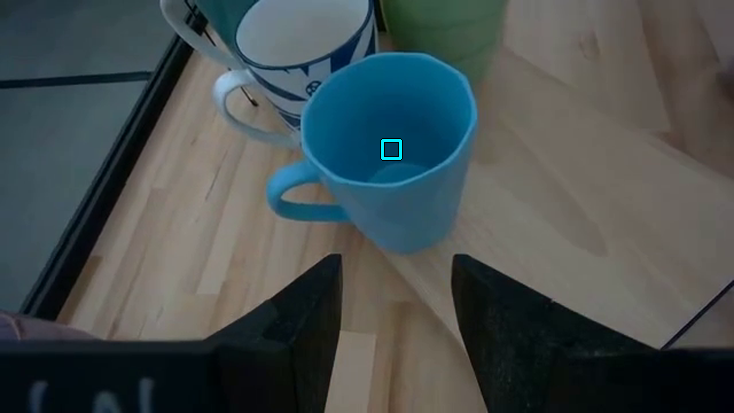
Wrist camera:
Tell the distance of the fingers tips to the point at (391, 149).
approx. 152 mm

